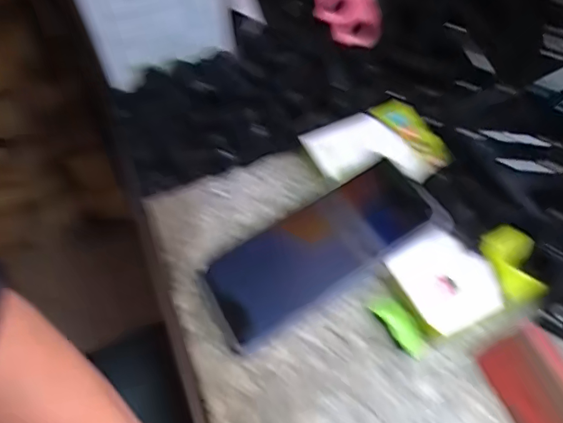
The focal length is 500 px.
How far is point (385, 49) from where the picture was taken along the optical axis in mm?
469

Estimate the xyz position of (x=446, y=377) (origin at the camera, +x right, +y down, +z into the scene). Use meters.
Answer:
(0.098, 0.098, 0.295)

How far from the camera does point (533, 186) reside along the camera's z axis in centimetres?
33.3

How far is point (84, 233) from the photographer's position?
53.37 inches

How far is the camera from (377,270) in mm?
314

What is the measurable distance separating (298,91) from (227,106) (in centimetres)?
6.6

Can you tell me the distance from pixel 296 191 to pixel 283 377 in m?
0.14

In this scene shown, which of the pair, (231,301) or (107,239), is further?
(107,239)

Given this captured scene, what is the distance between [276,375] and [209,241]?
111mm

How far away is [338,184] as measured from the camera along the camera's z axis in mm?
351

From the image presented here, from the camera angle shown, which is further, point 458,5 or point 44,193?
point 44,193

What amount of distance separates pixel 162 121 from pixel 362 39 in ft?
0.67

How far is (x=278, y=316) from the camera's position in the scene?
31.6 centimetres

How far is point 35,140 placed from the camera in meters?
1.09

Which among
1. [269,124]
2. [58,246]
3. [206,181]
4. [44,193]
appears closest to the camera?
[206,181]

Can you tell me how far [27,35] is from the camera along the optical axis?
77.8cm

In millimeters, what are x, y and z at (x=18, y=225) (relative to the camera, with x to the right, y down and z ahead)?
(-686, 37, 1309)

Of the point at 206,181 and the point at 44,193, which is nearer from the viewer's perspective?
the point at 206,181

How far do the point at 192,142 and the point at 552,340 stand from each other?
0.31 m

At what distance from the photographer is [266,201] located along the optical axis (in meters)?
0.38

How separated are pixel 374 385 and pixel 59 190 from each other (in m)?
1.14

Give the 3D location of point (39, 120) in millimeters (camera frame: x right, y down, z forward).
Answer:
(-493, -185, 1022)

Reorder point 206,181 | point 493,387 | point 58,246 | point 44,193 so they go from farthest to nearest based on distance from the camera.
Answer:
1. point 58,246
2. point 44,193
3. point 206,181
4. point 493,387
